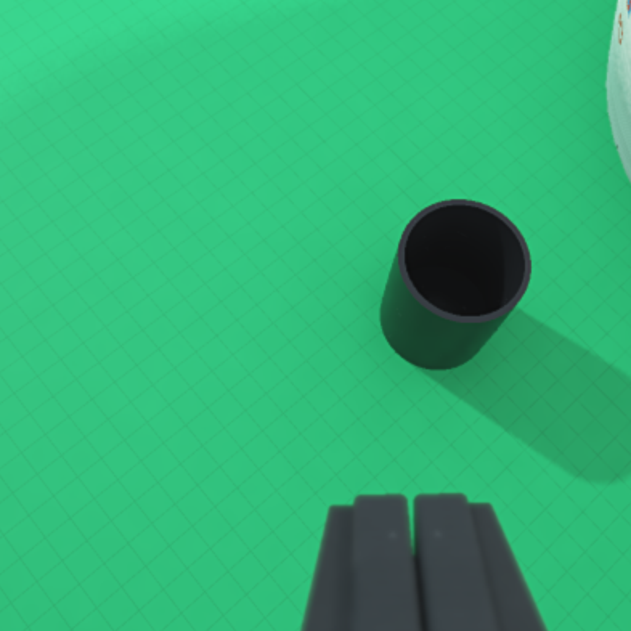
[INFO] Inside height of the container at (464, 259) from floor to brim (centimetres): 4.4
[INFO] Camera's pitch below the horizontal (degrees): 70
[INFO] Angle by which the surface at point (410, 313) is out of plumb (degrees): 0
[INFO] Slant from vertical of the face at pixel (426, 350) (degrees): 1
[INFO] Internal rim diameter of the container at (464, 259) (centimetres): 3.5
